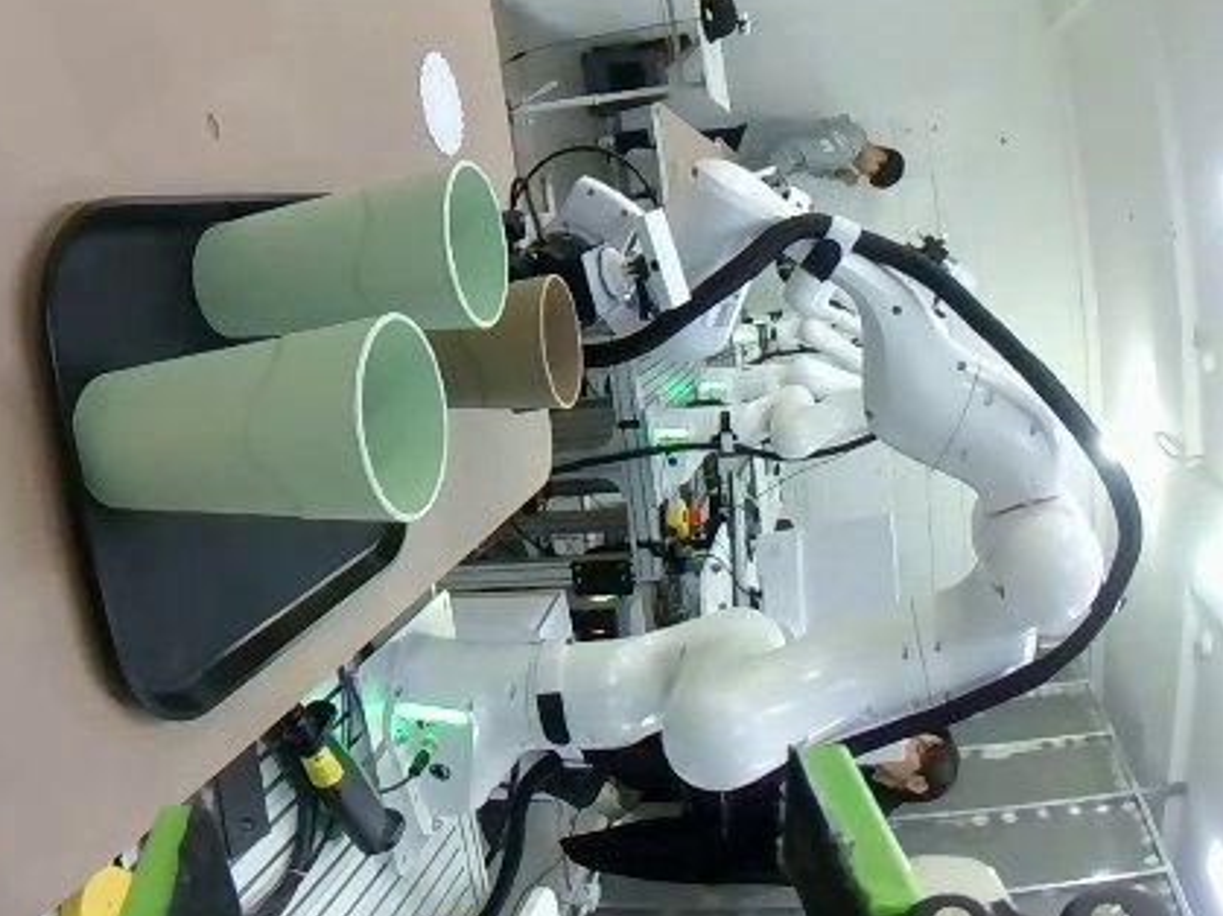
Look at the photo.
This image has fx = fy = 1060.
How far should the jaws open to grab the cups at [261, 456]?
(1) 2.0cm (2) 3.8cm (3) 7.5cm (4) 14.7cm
3
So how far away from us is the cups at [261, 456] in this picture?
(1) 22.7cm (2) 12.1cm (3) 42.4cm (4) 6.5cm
3
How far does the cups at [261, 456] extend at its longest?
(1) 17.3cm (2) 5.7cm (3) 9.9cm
1
